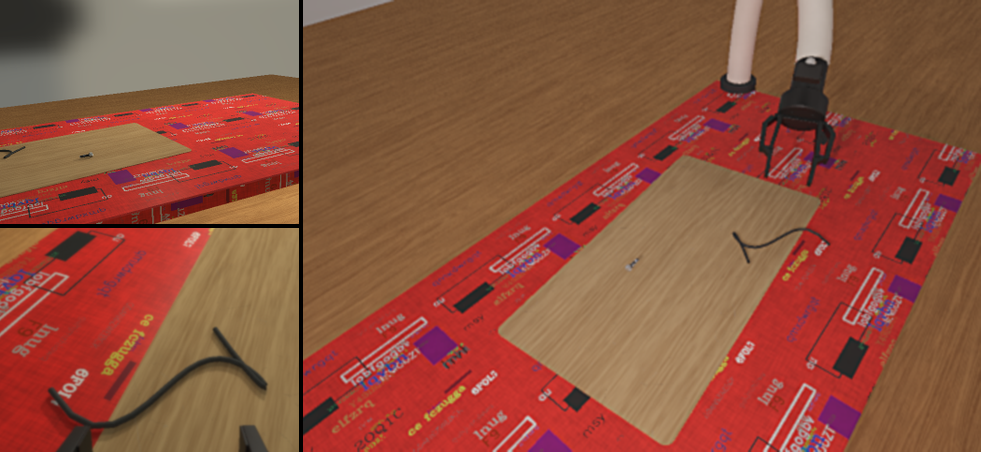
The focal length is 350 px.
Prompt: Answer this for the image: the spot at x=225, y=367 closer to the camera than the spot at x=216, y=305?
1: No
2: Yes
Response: 2

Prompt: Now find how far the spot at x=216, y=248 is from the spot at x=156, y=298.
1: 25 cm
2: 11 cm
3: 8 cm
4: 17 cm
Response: 2

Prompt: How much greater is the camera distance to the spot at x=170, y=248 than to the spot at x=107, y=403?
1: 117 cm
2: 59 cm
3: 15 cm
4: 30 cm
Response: 3

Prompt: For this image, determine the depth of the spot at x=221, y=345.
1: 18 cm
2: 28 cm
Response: 2

